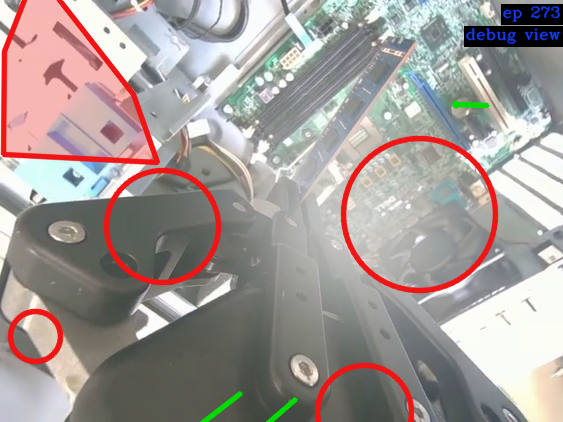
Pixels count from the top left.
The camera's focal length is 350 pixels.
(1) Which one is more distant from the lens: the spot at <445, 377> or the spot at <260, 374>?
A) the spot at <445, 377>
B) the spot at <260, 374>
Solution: A)
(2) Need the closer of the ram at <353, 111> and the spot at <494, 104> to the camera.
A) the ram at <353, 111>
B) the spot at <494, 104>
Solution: A)
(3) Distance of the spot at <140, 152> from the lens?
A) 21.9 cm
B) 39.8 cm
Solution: A)
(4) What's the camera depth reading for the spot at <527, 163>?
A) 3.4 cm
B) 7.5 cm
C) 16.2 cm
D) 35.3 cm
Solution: D)
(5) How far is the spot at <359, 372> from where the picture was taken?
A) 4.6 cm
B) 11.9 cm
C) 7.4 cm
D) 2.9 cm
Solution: C)
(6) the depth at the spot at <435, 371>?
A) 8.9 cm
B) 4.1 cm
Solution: A)
